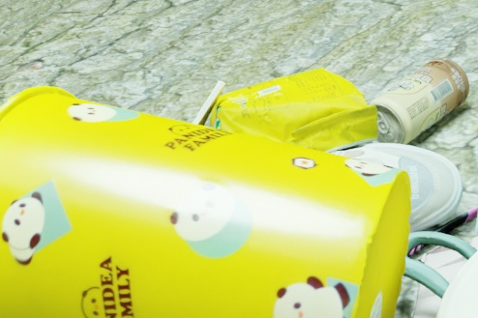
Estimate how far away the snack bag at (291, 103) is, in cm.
93.3
